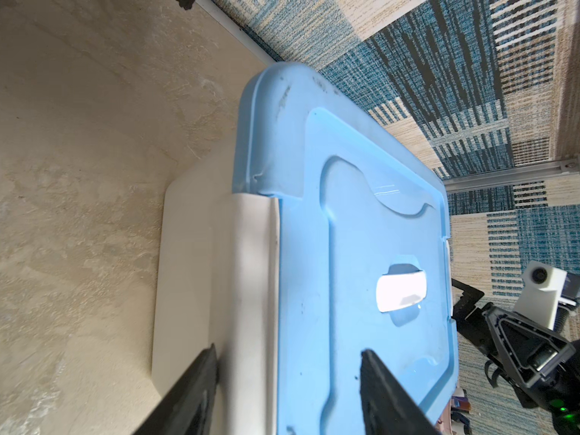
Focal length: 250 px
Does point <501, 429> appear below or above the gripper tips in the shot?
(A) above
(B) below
(B) below
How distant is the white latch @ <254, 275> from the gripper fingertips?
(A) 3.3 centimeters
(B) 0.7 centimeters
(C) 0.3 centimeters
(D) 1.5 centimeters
(A) 3.3 centimeters
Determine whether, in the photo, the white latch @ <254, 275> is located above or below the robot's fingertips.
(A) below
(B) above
(B) above
